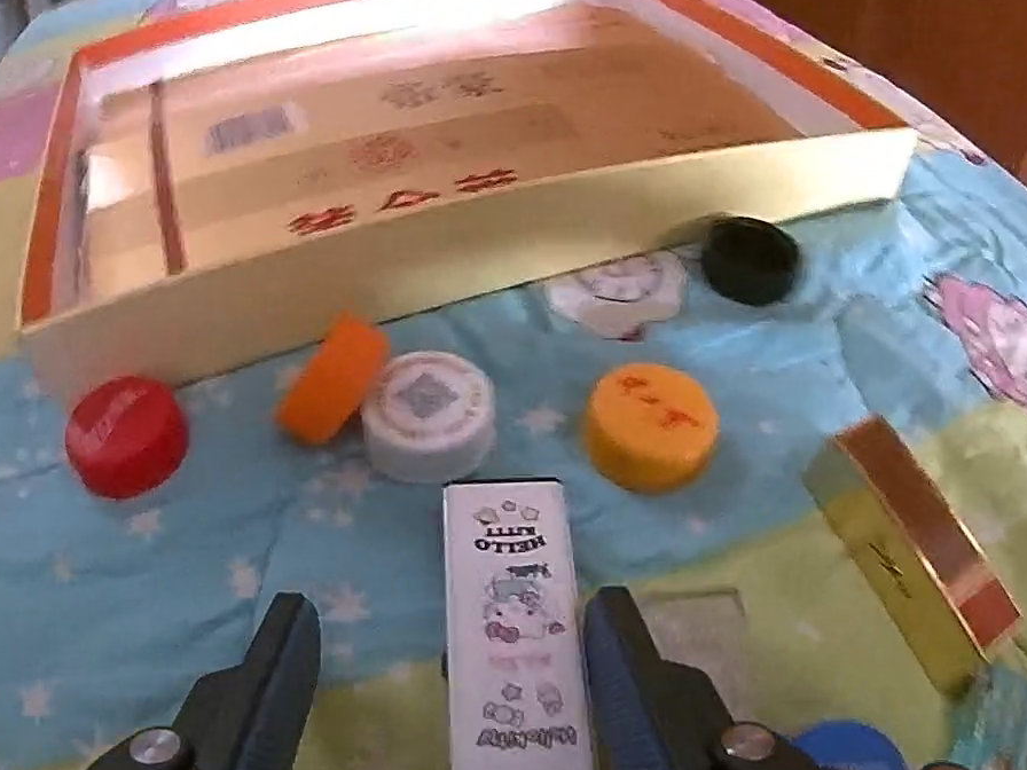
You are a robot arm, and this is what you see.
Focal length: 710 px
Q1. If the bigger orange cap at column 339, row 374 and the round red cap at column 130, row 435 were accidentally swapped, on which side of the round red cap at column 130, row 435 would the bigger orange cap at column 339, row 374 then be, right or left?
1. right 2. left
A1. 2

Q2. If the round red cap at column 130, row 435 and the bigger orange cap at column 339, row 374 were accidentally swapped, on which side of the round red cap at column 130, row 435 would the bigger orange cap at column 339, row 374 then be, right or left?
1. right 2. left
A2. 2

